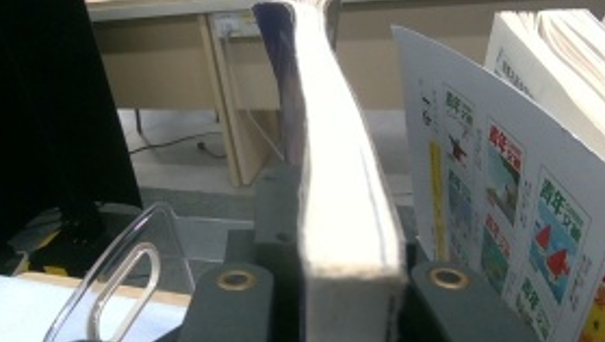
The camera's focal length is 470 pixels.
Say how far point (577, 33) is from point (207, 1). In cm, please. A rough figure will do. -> 142 cm
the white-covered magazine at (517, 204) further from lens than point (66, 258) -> No
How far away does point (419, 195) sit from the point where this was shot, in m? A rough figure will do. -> 0.25 m
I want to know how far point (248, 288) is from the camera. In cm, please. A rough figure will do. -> 7 cm
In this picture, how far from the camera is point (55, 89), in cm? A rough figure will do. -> 132 cm
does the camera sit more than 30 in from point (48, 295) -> No
